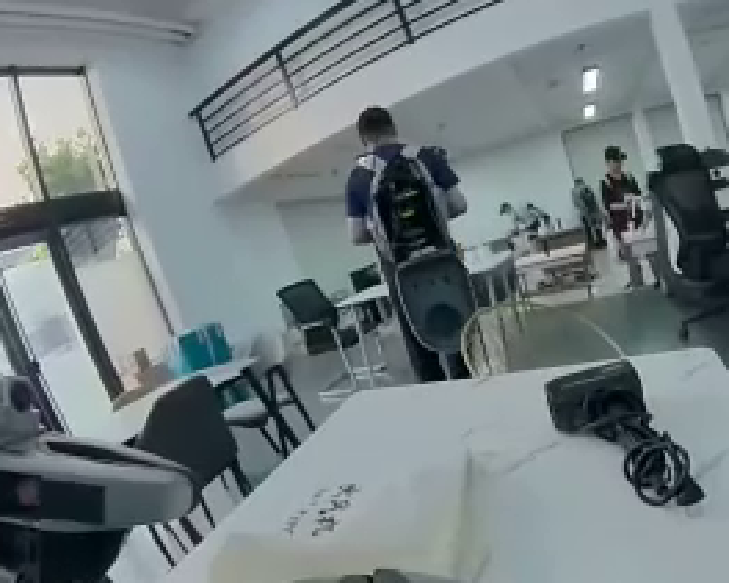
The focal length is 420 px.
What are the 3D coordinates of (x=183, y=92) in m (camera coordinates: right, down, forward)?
(-2.466, -2.799, 5.418)

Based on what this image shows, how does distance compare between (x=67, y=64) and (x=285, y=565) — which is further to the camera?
(x=67, y=64)

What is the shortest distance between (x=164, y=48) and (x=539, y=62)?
4791 millimetres

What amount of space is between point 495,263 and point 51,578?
8.397 ft

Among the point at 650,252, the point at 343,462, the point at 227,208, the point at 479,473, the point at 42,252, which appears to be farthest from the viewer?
the point at 227,208

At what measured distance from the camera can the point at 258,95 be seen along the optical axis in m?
4.97

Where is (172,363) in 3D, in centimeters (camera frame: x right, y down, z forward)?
(-184.6, 64.9, 377.1)

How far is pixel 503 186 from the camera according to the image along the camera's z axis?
638.2cm

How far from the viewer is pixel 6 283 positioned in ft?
11.17

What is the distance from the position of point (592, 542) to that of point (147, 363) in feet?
14.77

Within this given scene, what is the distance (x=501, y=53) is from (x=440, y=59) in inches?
23.06

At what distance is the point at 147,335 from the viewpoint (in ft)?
14.98

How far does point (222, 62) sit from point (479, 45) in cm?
330.8

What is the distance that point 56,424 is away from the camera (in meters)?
3.45

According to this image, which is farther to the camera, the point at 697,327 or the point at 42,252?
the point at 42,252

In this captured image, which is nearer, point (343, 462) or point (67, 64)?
point (343, 462)

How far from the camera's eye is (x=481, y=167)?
21.351 ft

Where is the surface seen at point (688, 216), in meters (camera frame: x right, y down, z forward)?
(1.998, -0.530, 2.229)

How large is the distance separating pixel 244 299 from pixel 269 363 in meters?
3.58

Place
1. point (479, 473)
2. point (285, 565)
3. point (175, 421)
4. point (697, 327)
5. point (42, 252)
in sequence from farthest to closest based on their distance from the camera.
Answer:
1. point (42, 252)
2. point (697, 327)
3. point (175, 421)
4. point (479, 473)
5. point (285, 565)

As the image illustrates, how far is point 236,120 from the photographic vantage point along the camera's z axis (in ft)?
17.28

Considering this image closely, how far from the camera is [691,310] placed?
2.53m

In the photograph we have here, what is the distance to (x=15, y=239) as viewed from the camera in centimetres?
352.8
